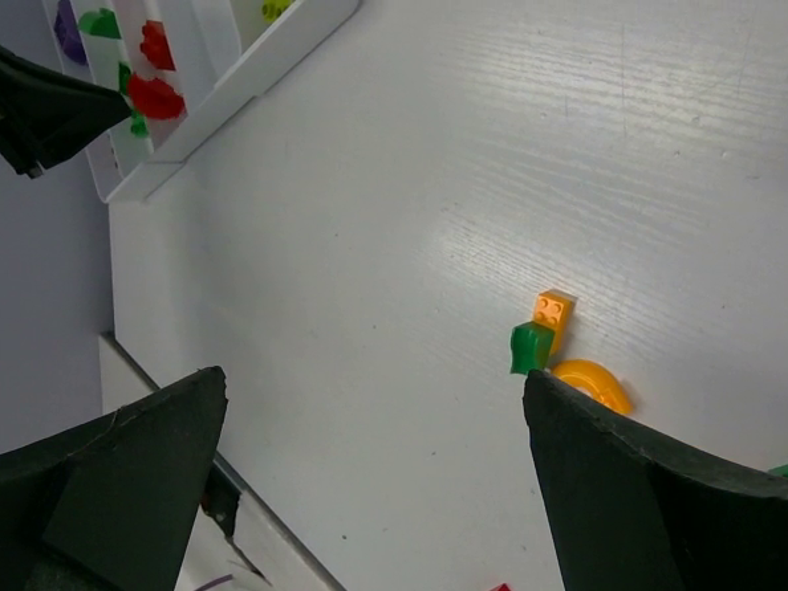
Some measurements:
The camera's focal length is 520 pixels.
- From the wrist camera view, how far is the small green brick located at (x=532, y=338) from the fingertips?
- Distance from the claw tips to the small green brick located at (x=532, y=338) is estimated at 0.152 m.
